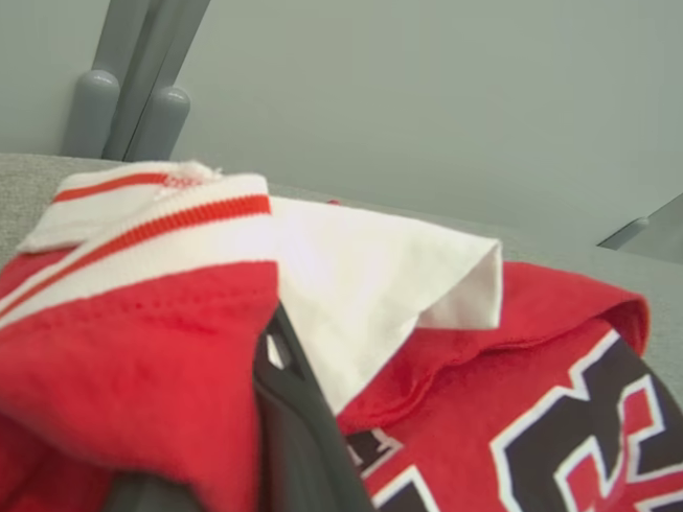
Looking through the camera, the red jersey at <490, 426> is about 0.138 m away.
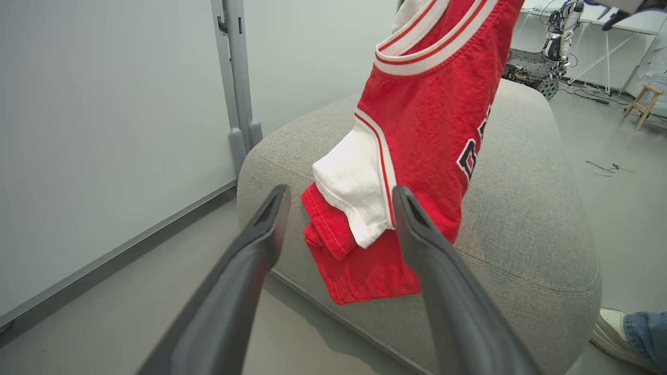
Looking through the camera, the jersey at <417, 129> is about 0.262 m away.
